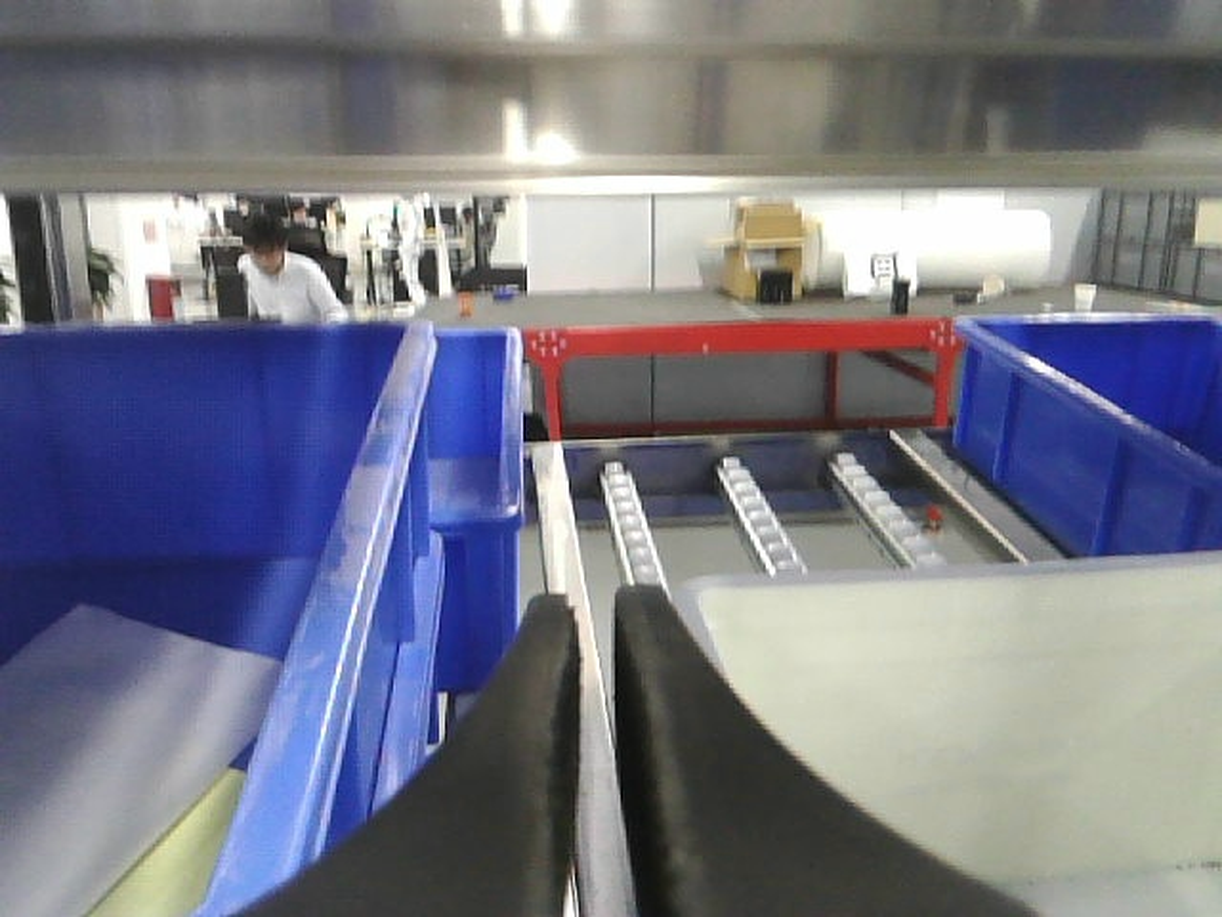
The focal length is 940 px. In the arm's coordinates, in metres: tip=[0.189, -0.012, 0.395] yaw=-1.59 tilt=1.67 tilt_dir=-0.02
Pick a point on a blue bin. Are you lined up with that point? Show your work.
Blue bin: pixel (365, 575)
Spot straight below the gripper: below the picture
Error right in the picture ~ -0.069 m
Error up in the picture ~ 0.172 m
Picture right, in the arm's axes = (cos(yaw), sin(yaw)) = (cos(-1.59), sin(-1.59)) = (-0.019, -1.000)
Picture up, in the arm's axes = (-sin(yaw), cos(yaw)) = (1.000, -0.019)
Move = error right * picture right + error up * picture up = -0.069 * (-0.019, -1.000) + 0.172 * (1.000, -0.019) = (0.173, 0.066) m
Goal = tip + move = (0.189, -0.012) + (0.173, 0.066) = (0.362, 0.054) m
Distance to move = sqrt(0.173**2 + 0.066**2) = 0.185 m
Lined up (within 0.02 m)? 0.185 >= 0.02, so no
